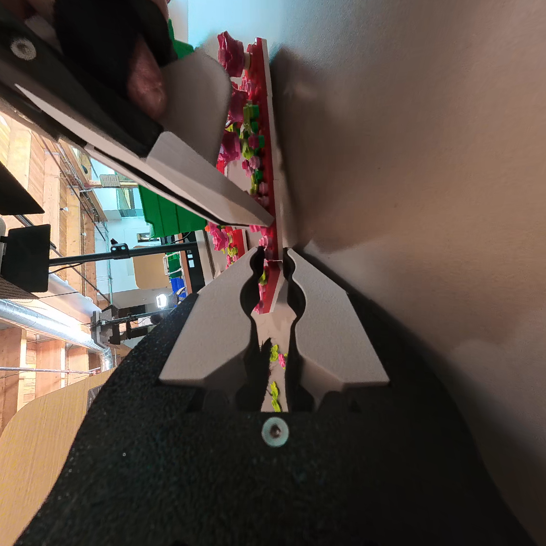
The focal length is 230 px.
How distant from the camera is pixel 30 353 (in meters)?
4.20

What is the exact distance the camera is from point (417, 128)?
69 mm

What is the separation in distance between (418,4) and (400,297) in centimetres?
8.6

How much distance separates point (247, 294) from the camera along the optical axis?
0.324 ft

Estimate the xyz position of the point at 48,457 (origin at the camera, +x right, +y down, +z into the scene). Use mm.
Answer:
(-350, 288, 358)

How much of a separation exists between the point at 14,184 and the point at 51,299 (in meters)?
4.70

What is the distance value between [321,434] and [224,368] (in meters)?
0.03

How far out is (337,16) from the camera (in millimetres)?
90

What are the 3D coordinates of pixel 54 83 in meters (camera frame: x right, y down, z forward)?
(-0.066, -0.057, 0.069)

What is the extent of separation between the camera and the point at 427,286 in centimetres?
7.3

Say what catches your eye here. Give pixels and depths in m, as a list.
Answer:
- green crate (168, 212): 0.396 m

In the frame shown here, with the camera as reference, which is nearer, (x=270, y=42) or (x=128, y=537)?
(x=128, y=537)

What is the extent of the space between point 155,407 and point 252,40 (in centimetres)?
22.1

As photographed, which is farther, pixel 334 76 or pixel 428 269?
pixel 334 76

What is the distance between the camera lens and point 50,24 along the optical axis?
81 millimetres

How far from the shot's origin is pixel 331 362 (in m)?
0.07

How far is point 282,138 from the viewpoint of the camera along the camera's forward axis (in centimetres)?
14.0

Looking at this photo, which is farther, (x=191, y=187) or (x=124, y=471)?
(x=191, y=187)
